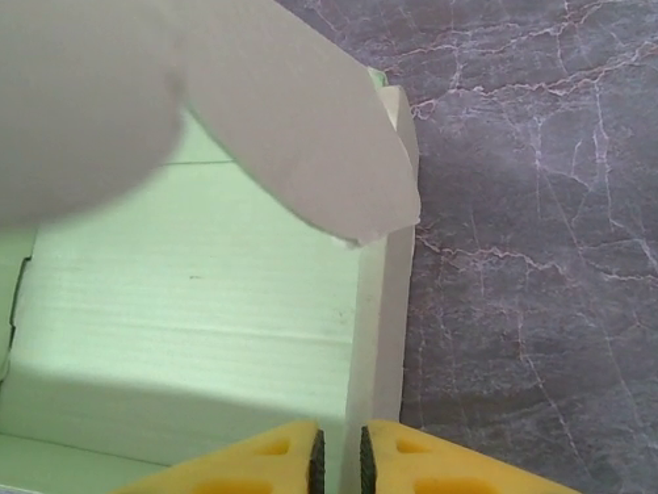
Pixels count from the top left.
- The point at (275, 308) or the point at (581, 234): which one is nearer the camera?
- The point at (581, 234), by the look of it.
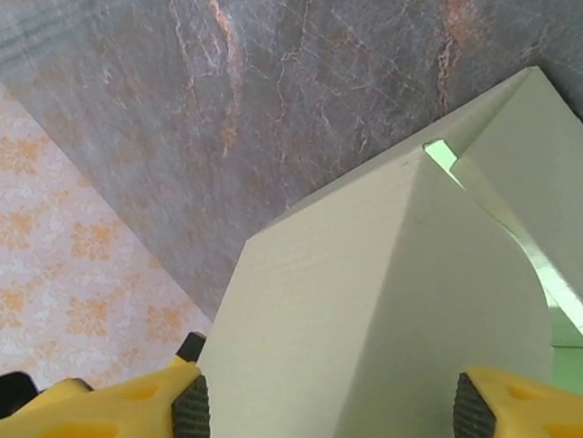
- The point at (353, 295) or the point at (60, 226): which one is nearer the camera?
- The point at (353, 295), by the look of it.
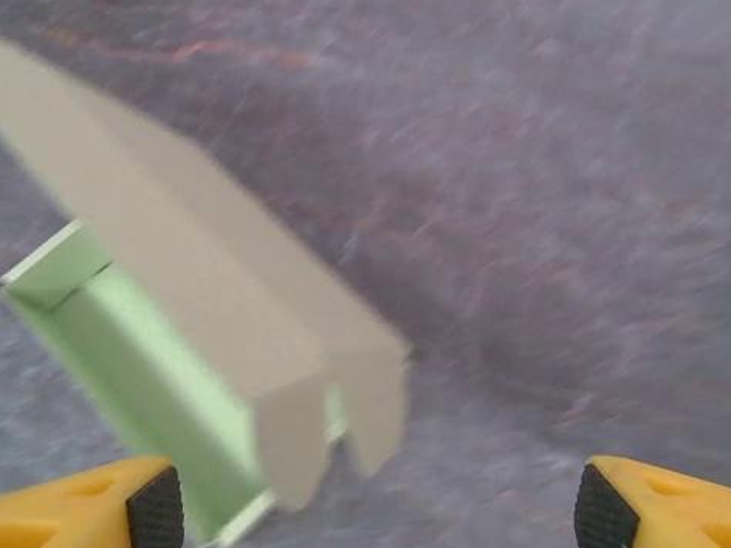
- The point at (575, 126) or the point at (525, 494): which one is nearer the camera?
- The point at (525, 494), by the look of it.
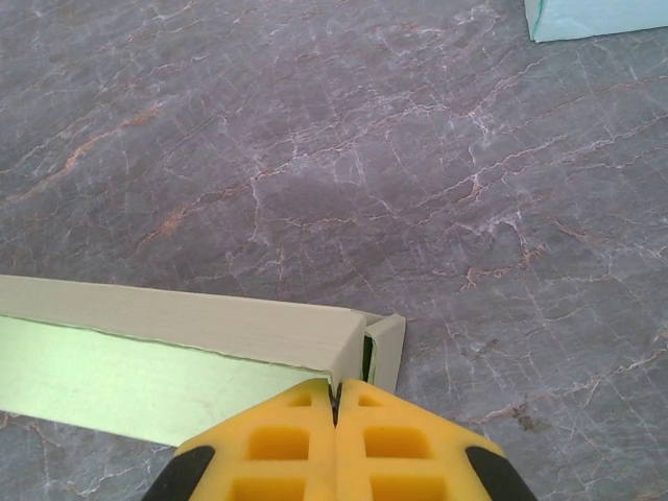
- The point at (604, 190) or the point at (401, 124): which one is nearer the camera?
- The point at (604, 190), by the look of it.
